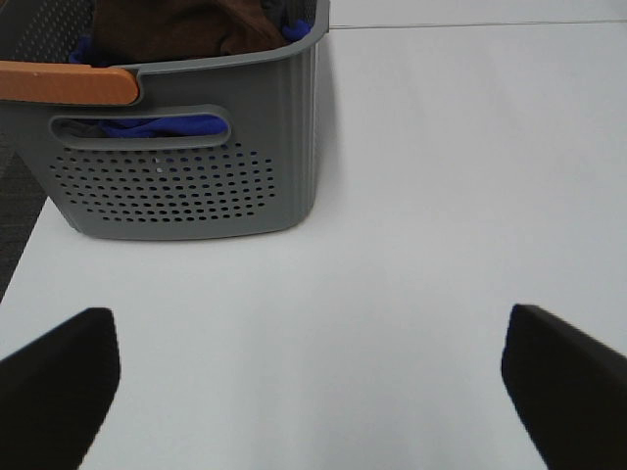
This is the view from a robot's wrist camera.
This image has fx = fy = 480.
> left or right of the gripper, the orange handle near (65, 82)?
left
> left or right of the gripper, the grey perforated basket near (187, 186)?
left
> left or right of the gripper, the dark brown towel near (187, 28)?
left
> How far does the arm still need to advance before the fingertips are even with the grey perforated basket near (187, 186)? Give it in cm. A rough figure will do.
27 cm
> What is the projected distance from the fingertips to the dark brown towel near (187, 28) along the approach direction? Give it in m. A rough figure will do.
0.42 m
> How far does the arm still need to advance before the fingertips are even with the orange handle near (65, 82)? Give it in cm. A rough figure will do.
21 cm
